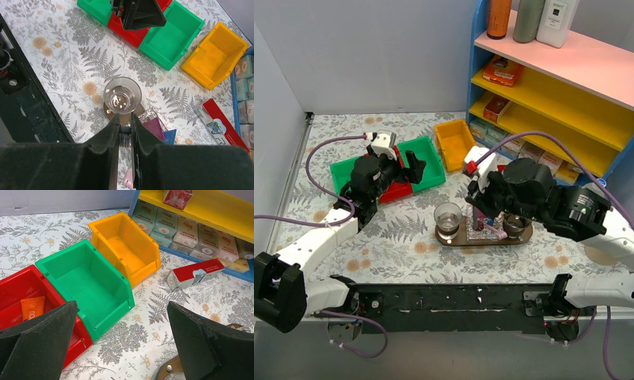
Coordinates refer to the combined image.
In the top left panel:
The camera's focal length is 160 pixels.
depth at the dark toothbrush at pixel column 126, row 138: 12.2cm.
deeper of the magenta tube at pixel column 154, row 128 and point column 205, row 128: Point column 205, row 128.
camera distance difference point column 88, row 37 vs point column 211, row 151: 47.0cm.
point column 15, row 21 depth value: 48.5cm.
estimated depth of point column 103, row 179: 6.2cm.
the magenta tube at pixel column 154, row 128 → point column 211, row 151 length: 28.6cm.
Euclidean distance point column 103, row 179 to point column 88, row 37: 50.9cm.
